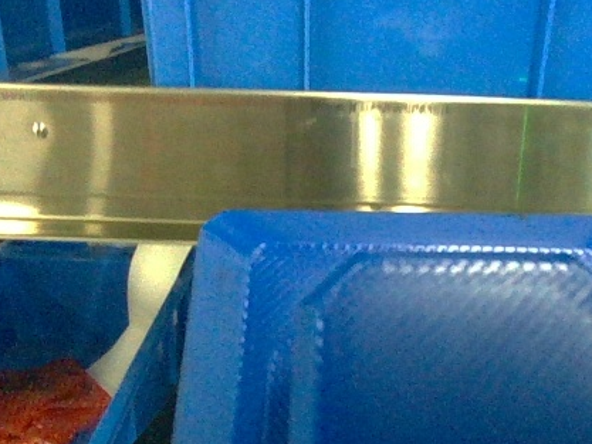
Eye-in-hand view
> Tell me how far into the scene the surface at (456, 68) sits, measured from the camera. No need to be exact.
33cm.
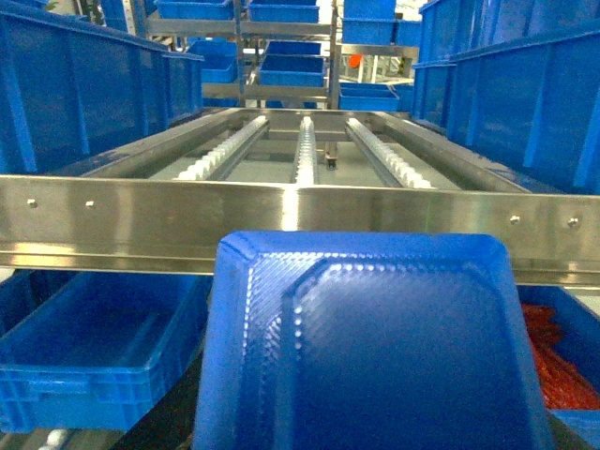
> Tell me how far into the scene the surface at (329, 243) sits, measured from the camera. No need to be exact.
7cm.
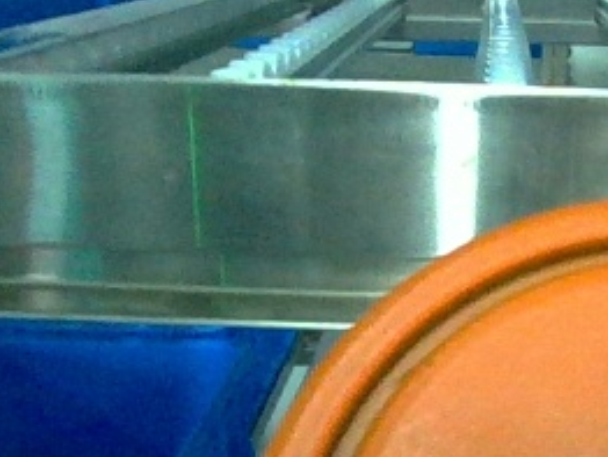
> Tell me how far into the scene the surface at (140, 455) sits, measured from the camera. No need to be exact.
110cm.
